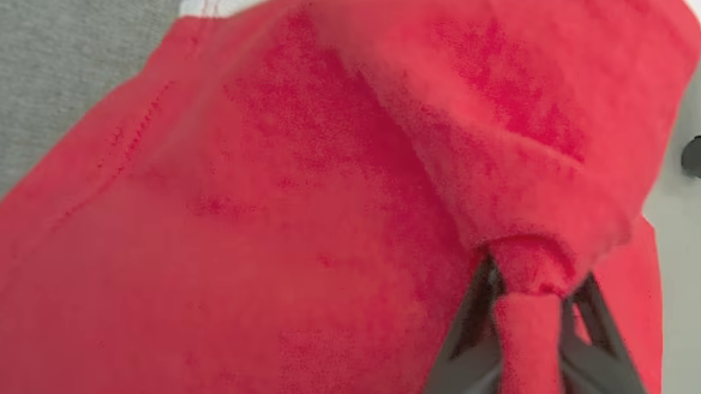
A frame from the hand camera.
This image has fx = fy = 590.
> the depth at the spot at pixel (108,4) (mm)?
I'd estimate 216 mm.
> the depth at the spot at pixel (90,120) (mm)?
I'd estimate 201 mm.
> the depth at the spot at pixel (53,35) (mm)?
I'd estimate 208 mm.
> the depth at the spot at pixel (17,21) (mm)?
I'd estimate 206 mm.
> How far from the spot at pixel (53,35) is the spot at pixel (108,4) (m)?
0.020 m or so.
